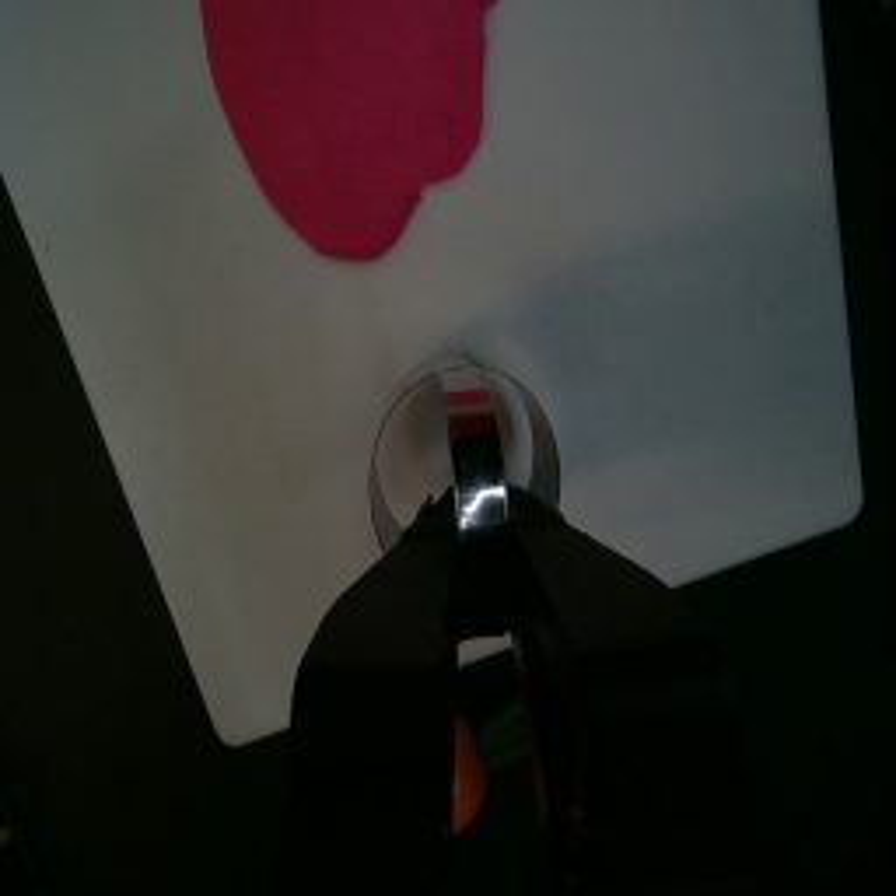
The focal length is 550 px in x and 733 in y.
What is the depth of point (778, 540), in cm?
22.4
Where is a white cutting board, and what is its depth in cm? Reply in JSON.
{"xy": [638, 232], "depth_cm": 19.8}
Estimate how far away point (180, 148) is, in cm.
19.0
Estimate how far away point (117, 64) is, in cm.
18.5
